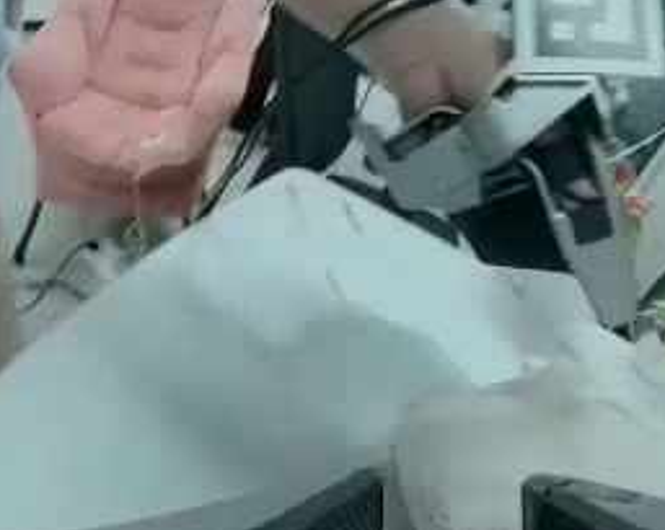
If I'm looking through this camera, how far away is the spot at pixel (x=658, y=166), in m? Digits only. 1.931
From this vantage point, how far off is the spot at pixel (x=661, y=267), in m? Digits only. 1.876
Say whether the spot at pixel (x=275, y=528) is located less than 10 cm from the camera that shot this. Yes.
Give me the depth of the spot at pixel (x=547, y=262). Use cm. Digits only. 21.0
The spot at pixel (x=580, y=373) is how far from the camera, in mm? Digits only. 278
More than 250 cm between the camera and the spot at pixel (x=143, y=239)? No.
